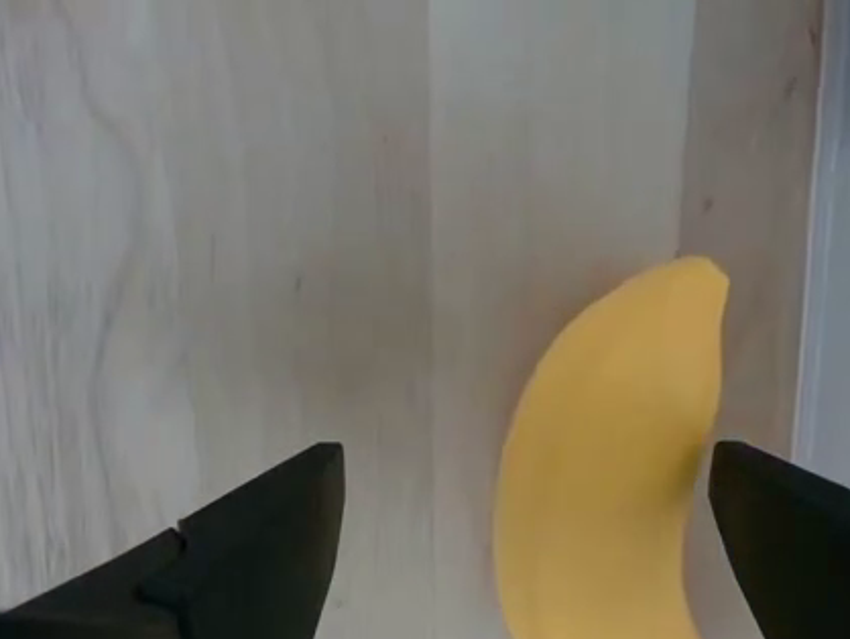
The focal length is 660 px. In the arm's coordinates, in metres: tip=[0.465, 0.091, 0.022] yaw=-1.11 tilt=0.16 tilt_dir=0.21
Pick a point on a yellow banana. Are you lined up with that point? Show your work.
Yellow banana: pixel (613, 426)
Where the gripper would land: (536, 477)
Offset right in the picture ≈ 0.011 m
Offset up in the picture ≈ 0.009 m
Picture right, in the arm's axes = (cos(yaw), sin(yaw)) = (cos(-1.11), sin(-1.11)) = (0.445, -0.896)
Picture up, in the arm's axes = (-sin(yaw), cos(yaw)) = (0.896, 0.445)
Move = offset right × picture right + offset up × picture up = 0.011 × (0.445, -0.896) + 0.009 × (0.896, 0.445) = (0.013, -0.006) m
Goal = tip + move = (0.465, 0.091) + (0.013, -0.006) = (0.478, 0.085) m
Distance to move = √(0.013² + (-0.006)²) = 0.014 m
Lined up (within 0.02 m)? 0.014 < 0.02, so yes
